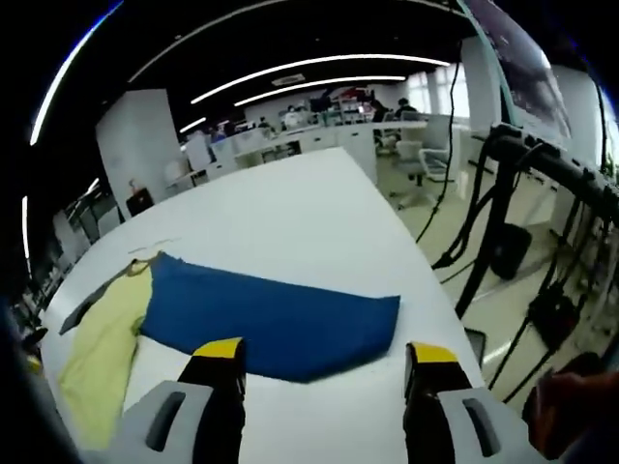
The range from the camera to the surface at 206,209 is 21.5 inches.
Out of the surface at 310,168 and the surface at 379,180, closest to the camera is the surface at 310,168.
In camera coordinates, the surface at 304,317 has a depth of 6.9 inches.
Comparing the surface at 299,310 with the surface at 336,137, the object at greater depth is the surface at 336,137.
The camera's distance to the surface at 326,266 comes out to 9.5 inches.
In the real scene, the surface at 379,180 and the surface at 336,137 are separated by 30.7 inches, point to point.
